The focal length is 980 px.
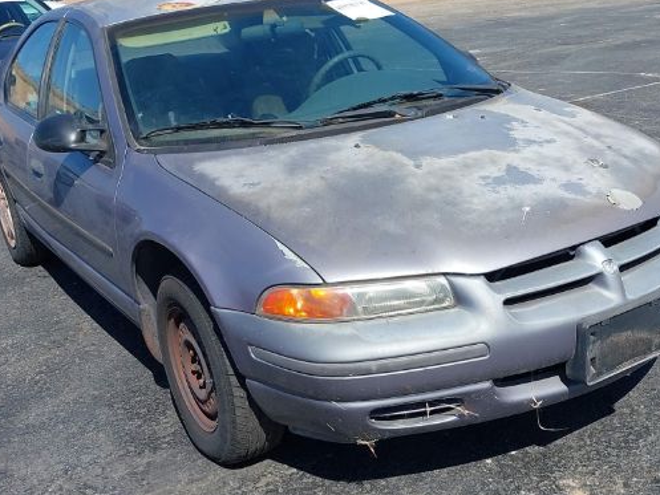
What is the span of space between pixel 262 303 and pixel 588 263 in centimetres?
102

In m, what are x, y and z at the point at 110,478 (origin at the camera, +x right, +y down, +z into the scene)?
(-0.79, 0.84, 3.56)

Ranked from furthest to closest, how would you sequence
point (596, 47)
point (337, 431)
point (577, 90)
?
1. point (596, 47)
2. point (577, 90)
3. point (337, 431)

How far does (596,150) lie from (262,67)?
1452 mm

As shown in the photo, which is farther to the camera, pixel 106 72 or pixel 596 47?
pixel 596 47

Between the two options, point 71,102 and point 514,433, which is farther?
point 71,102

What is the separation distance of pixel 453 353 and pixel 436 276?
9.3 inches

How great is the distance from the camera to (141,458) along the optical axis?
145 inches

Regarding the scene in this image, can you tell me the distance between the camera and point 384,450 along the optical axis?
355 centimetres

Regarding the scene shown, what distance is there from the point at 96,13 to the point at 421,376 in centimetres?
264

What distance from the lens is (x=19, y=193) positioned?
543 centimetres

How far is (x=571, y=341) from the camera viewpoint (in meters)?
2.93

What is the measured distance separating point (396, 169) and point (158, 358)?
1.20m

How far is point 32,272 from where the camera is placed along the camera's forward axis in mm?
6159

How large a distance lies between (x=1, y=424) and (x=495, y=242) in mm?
2329

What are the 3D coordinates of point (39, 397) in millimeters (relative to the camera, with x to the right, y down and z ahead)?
(-1273, 659, 4333)

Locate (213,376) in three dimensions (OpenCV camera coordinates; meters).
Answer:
(-0.40, 0.44, 3.33)

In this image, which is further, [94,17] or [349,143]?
[94,17]

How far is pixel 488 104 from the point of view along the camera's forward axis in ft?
13.5

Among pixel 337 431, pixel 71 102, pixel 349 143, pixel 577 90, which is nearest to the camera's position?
pixel 337 431

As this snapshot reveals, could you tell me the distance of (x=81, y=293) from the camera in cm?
564

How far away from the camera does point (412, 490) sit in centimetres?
326

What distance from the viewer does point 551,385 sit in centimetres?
301
